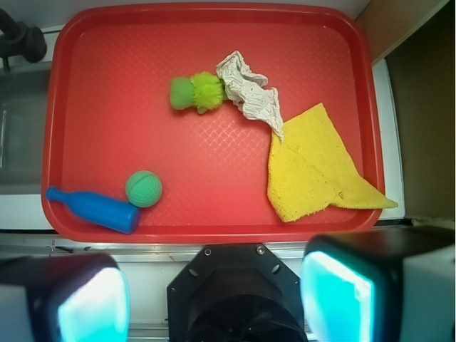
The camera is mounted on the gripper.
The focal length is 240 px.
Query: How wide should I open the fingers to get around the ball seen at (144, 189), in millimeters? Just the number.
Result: 38
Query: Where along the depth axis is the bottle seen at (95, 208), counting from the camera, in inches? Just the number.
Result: 9.8
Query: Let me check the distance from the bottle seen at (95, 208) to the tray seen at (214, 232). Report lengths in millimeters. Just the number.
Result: 133
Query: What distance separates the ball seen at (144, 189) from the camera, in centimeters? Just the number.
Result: 24.9
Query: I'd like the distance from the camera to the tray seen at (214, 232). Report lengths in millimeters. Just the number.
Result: 273
